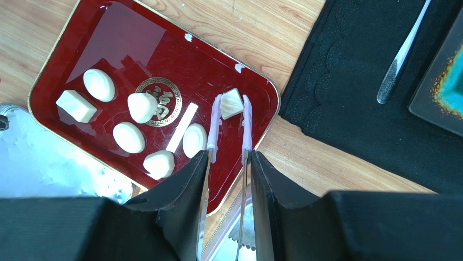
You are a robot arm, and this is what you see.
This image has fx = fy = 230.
[request] Along the gripper's pointing direction, would the red tray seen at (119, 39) lie beyond a 90 mm advance? Yes or no?
[reply] yes
